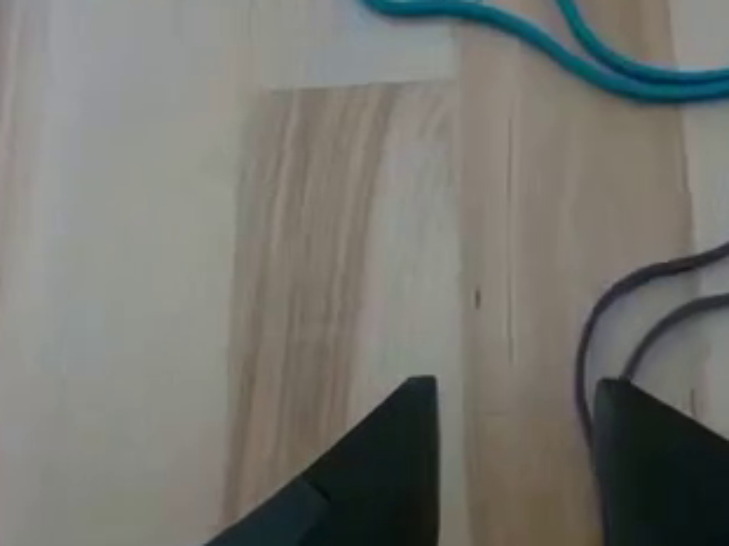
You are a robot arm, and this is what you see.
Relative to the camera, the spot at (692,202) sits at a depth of 13.4 centimeters.
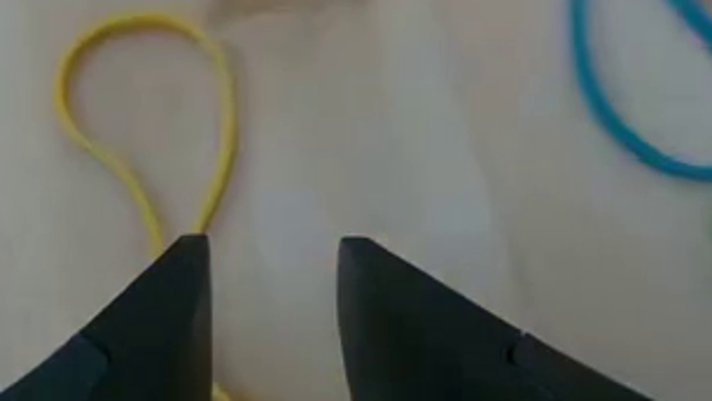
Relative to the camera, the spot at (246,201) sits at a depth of 14.3 centimeters.
